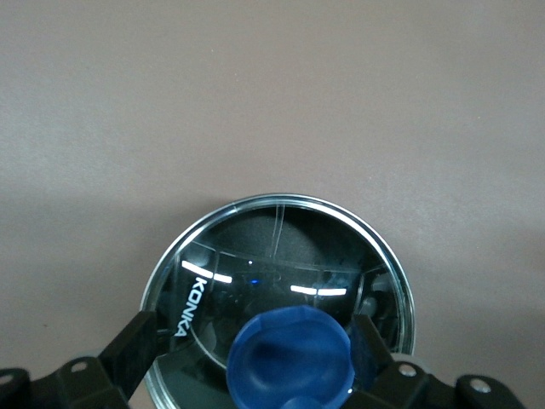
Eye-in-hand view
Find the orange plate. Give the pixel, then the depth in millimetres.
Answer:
I can't see the orange plate here.
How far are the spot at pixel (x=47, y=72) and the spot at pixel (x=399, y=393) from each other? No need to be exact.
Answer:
332 millimetres.
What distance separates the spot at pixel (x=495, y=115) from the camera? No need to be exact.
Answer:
311 millimetres.
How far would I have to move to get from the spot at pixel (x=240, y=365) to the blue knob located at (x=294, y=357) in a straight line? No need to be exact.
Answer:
25 millimetres.
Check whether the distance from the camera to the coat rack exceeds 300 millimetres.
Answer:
There isn't a coat rack in this view.
